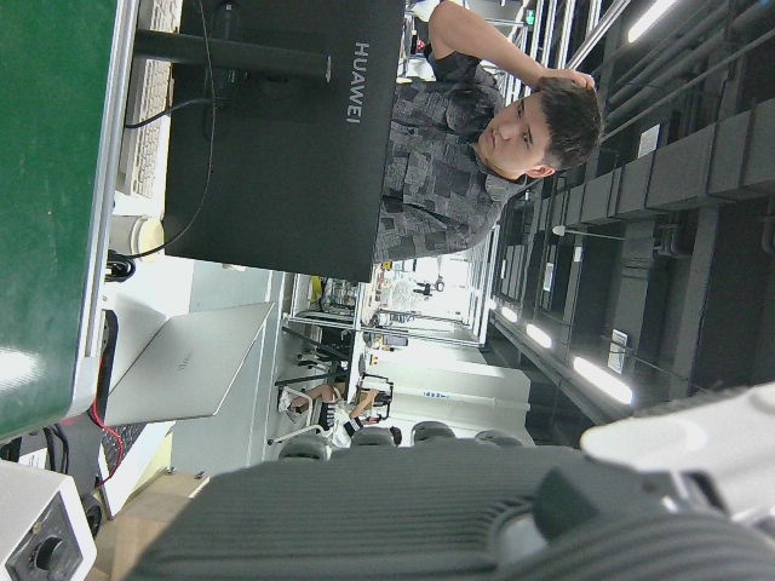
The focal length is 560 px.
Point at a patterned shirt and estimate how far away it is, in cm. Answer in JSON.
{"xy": [445, 200], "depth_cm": 110.7}
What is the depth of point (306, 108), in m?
0.77
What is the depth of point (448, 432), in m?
0.15
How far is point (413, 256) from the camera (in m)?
1.15
